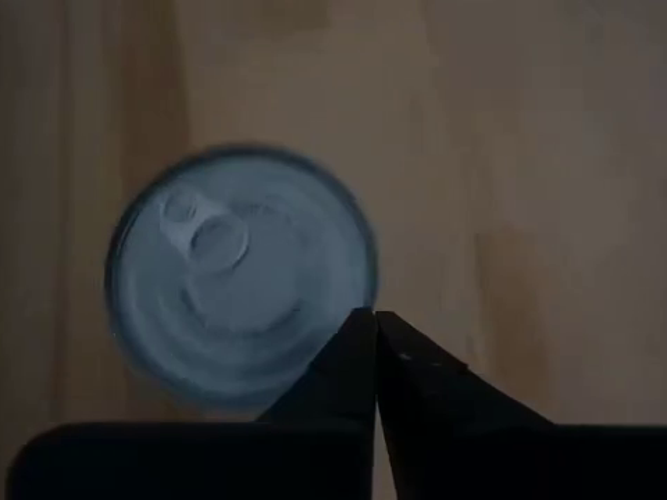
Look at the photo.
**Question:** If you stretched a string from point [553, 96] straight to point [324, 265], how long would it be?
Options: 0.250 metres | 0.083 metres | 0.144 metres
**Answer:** 0.144 metres

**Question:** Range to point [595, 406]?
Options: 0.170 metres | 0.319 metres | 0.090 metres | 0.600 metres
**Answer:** 0.170 metres

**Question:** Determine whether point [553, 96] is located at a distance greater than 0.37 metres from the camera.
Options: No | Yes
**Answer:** No

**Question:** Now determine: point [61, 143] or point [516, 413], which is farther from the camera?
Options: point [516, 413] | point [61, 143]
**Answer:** point [61, 143]

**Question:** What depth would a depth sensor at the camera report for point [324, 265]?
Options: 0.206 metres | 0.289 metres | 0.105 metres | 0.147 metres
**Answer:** 0.147 metres

